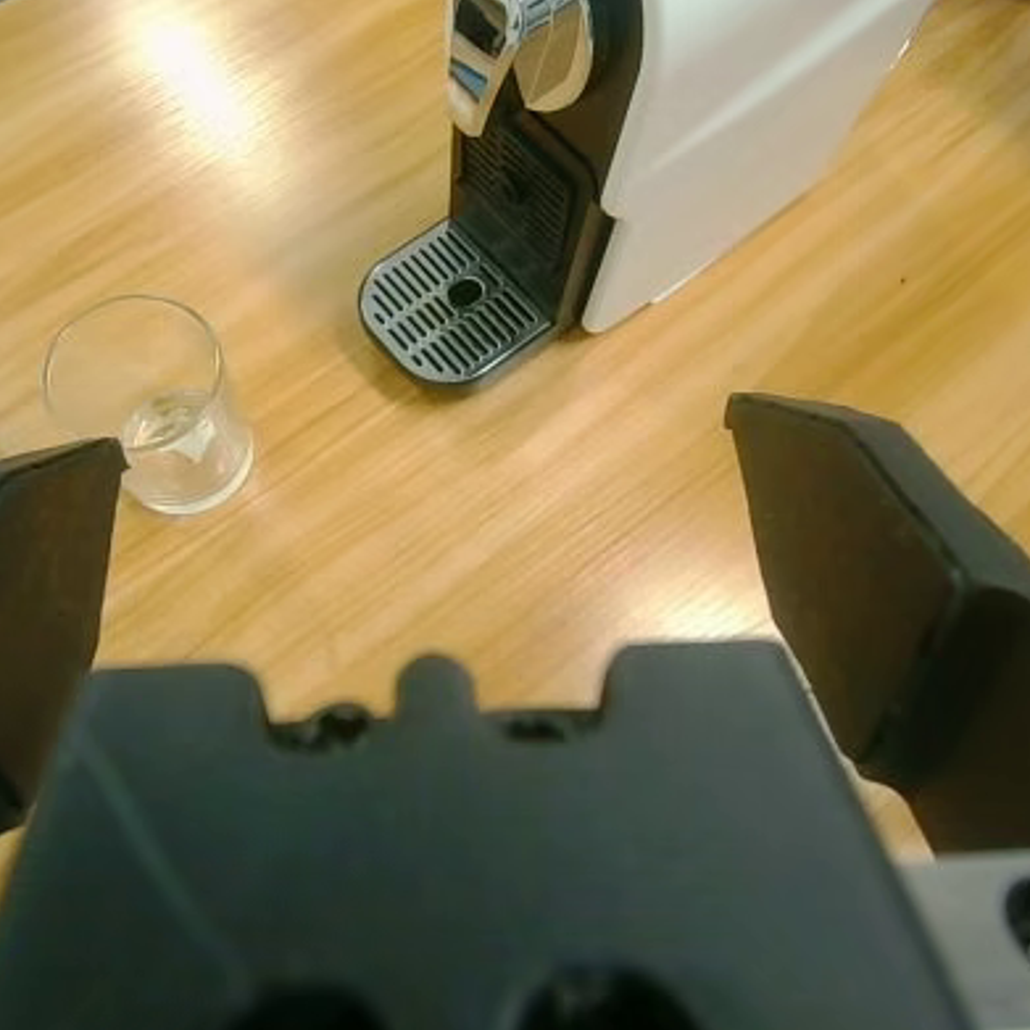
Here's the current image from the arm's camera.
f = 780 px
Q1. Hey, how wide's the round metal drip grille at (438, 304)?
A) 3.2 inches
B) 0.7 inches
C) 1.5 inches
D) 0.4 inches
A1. A) 3.2 inches

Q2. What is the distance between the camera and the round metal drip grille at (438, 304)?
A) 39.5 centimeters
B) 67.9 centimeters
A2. A) 39.5 centimeters

